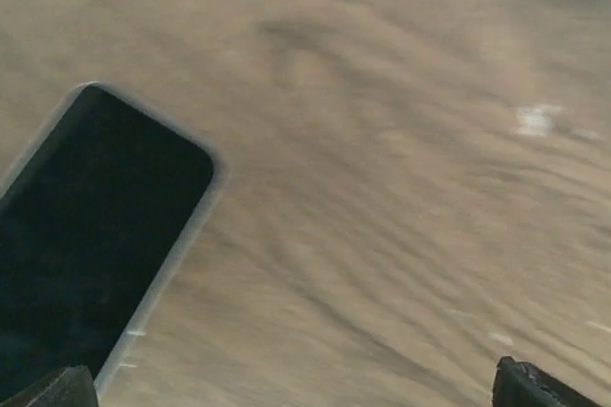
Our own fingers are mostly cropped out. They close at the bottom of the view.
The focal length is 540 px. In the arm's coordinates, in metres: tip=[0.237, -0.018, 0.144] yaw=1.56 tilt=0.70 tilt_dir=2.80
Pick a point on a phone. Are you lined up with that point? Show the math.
Phone: pixel (55, 275)
Where the gripper would land if lowered vertically: (207, 356)
Offset right in the image ≈ -0.060 m
Offset up in the image ≈ 0.031 m
Image right, in the arm's axes = (cos(yaw), sin(yaw)) = (cos(1.56), sin(1.56)) = (0.011, 1.000)
Image up, in the arm's axes = (-sin(yaw), cos(yaw)) = (-1.000, 0.011)
Move = offset right × image right + offset up × image up = -0.060 × (0.011, 1.000) + 0.031 × (-1.000, 0.011) = (-0.032, -0.060) m
Target = tip + move = (0.237, -0.018) + (-0.032, -0.060) = (0.205, -0.078) m
Length of the move = √((-0.032)² + (-0.060)²) = 0.068 m
Lined up (within 0.02 m)? 0.068 ≥ 0.02, so no
